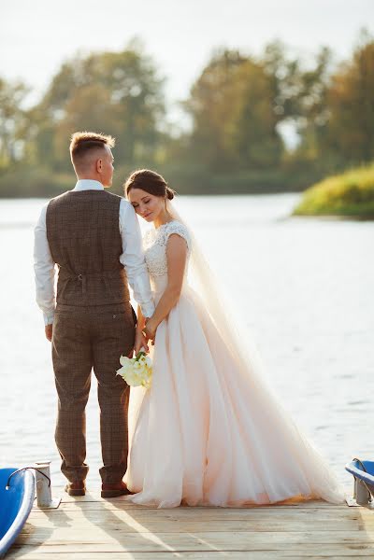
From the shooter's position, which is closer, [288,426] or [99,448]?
[288,426]

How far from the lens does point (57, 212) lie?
758 centimetres

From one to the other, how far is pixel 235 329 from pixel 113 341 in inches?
27.2

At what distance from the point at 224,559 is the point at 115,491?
1.48 metres

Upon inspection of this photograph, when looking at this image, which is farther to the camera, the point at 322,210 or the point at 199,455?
the point at 322,210

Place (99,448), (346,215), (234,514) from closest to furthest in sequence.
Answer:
(234,514)
(99,448)
(346,215)

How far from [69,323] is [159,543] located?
4.07ft

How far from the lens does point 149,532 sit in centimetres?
708

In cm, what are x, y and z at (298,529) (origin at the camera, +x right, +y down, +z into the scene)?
(44, 98, 709)

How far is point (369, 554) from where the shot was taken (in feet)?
21.4

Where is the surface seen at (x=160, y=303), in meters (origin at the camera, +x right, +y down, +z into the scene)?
(-0.12, 0.10, 7.88)

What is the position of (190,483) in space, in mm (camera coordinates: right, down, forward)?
(14, 871, 7717)

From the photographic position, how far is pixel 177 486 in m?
7.67

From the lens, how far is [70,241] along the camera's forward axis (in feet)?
24.8

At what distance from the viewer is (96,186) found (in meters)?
7.67

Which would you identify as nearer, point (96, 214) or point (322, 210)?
point (96, 214)

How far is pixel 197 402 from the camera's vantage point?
7.88 metres

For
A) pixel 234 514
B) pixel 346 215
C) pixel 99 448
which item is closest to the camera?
pixel 234 514

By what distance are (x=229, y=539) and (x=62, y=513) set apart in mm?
952

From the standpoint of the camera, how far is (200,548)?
6.74 metres

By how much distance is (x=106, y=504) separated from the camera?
7.76 meters

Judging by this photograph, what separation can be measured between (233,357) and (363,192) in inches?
2055

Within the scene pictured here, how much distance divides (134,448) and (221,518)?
2.34 ft
